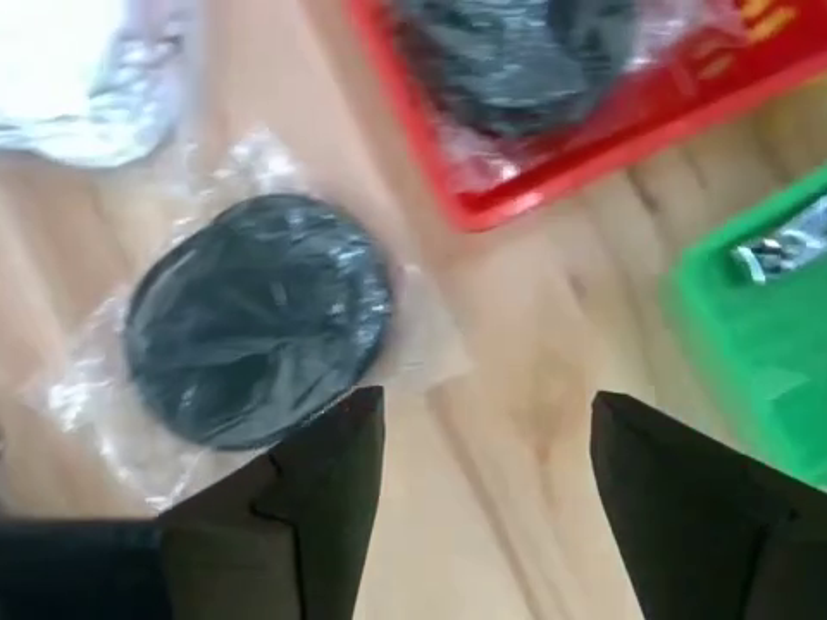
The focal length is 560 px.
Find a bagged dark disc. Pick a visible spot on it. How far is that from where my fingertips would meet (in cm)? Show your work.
Where the fingertips would meet: at (491, 406), depth ~ 10.9 cm
Bagged dark disc: at (259, 312), depth ~ 19.2 cm
Forward = object depth - fingertip depth = 19.2 - 10.9 = 8.3 cm
Right of the fingertips ~ -7.2 cm
Down from the fingertips ~ -1.8 cm
Total distance = sqrt(forward**2 + right**2 + down**2) = sqrt(8.3**2 + (-7.2)**2 + (-1.8)**2) = 11.1 cm
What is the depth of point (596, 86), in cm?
17.2
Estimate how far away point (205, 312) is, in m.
0.193
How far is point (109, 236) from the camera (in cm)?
20.2
